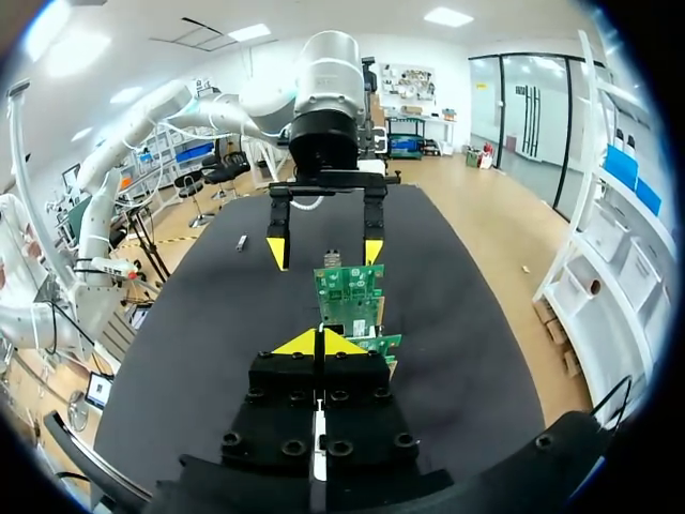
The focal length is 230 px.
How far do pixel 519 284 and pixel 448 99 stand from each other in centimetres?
389.4

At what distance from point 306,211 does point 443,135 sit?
438.5cm

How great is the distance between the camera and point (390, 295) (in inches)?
14.08

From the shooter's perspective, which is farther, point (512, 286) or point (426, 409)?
point (512, 286)

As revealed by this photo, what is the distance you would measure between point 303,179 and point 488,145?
4402mm

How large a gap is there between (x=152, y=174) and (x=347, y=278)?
11.740 feet

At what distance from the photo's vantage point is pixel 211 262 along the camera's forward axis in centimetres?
47.7

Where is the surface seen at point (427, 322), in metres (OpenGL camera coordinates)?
(0.148, -0.109, -0.302)

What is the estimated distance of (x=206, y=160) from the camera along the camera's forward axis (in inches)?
85.77

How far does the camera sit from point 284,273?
1.400 feet

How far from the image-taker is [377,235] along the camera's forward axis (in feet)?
0.78

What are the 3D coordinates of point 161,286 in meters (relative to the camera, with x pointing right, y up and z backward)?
(-1.406, -0.311, -1.506)

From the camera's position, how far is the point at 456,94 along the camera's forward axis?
3123 millimetres

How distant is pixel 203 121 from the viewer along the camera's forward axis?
0.44m

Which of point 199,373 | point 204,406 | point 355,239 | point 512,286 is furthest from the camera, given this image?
point 512,286

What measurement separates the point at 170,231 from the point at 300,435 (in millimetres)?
3071

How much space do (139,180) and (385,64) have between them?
4296 millimetres

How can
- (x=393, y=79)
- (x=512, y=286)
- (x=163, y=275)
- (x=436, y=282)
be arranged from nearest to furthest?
(x=436, y=282) → (x=512, y=286) → (x=163, y=275) → (x=393, y=79)

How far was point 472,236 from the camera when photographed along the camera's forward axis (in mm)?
1653

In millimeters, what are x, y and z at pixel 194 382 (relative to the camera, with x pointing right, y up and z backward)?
(-197, -196, -246)

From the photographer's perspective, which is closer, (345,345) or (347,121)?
(345,345)

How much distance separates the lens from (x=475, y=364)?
23.0cm

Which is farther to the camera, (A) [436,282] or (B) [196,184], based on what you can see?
(B) [196,184]
